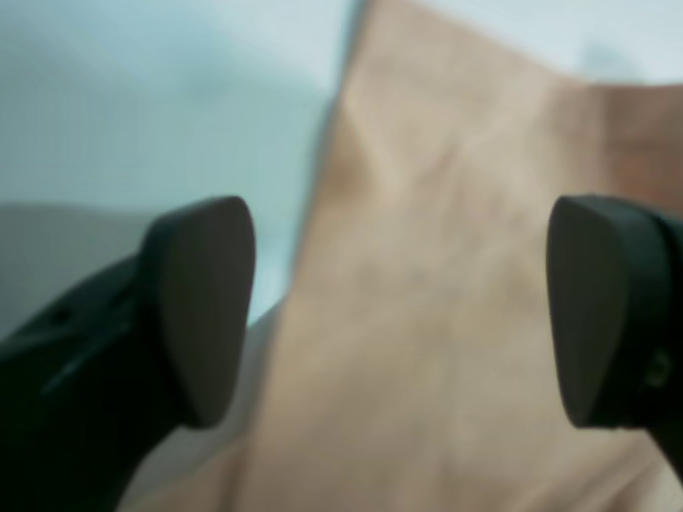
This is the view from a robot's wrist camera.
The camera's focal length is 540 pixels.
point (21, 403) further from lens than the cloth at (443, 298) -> no
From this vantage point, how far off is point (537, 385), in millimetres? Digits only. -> 167
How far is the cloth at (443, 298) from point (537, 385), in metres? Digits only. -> 0.044
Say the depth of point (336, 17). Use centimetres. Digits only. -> 13.5
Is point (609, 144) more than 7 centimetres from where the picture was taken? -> yes
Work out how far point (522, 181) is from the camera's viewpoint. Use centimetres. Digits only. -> 16.2
